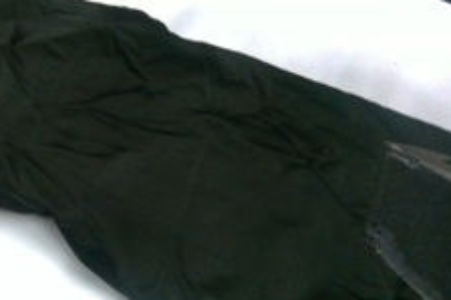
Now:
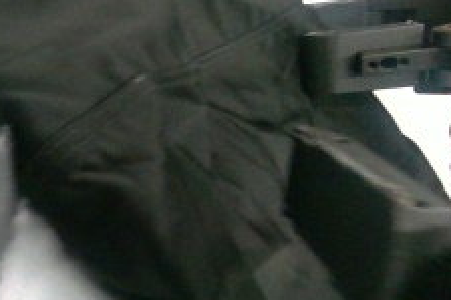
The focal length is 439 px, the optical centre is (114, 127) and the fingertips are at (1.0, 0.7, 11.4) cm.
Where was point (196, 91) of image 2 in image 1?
[33, 116]
